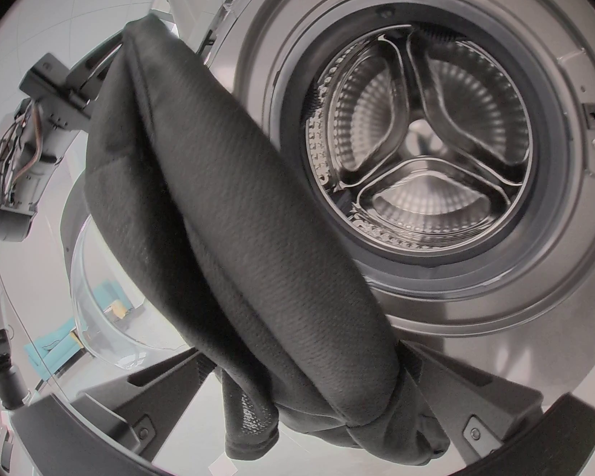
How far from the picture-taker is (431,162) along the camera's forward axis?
33.4cm

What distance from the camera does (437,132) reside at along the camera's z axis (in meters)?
0.293

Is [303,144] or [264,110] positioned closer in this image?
[264,110]

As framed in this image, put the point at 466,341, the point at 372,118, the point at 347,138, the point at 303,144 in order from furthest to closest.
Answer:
the point at 347,138 → the point at 372,118 → the point at 303,144 → the point at 466,341

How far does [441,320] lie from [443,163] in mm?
319

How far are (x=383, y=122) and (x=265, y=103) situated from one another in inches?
11.48

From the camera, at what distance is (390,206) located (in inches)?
17.64

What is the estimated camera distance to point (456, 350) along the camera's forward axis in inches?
6.87

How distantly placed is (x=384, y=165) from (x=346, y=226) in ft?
0.759

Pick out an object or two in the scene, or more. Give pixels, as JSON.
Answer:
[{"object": "bunched garment", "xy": [248, 223]}]

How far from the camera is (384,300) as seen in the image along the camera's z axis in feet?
0.780

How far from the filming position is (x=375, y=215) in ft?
1.587

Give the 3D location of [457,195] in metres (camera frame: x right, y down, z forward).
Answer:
(0.350, -0.099, 0.328)

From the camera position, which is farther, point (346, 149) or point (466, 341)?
point (346, 149)

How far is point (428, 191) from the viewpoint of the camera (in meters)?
0.371

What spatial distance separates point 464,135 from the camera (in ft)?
0.857

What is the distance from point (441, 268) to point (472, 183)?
26.1 cm

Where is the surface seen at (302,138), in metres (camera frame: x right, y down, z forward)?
(0.007, -0.150, 0.264)
